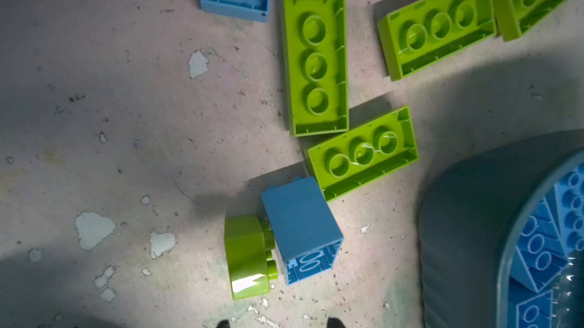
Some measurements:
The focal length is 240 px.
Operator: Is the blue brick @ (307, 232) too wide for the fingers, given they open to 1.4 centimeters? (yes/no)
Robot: yes
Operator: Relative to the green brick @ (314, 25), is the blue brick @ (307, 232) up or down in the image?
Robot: down
